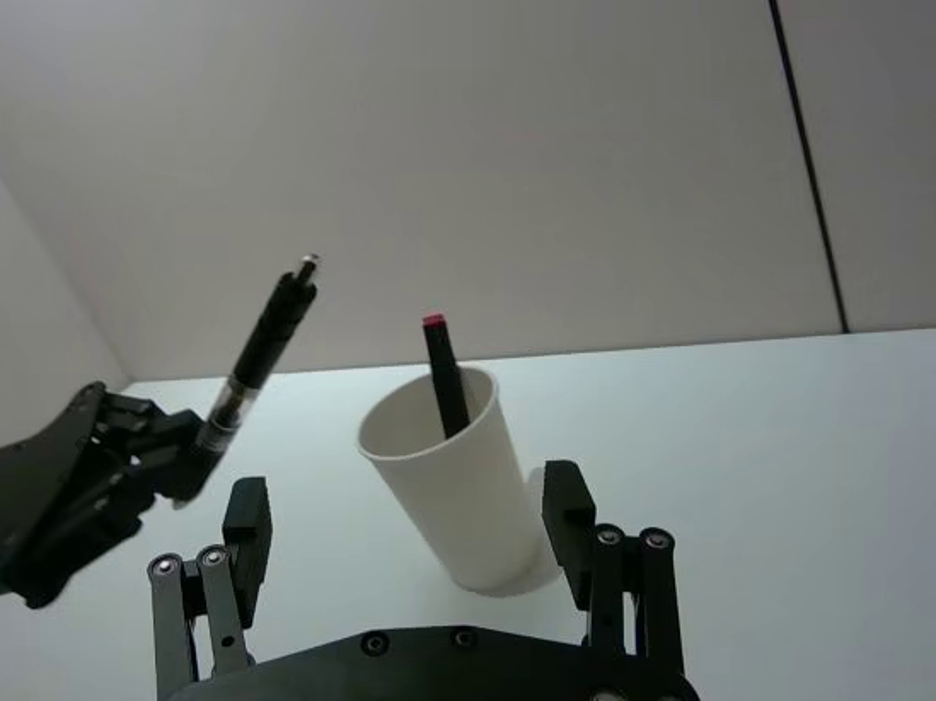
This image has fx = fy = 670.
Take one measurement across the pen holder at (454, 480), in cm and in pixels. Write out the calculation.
True size ≈ 14.3 cm
Edges: (410, 380), (520, 592)
Apparent size = √((520 - 410)² + (592 - 380)²) = 239 px
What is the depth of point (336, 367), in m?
0.787
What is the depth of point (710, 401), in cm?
47.4
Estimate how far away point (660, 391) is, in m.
0.506
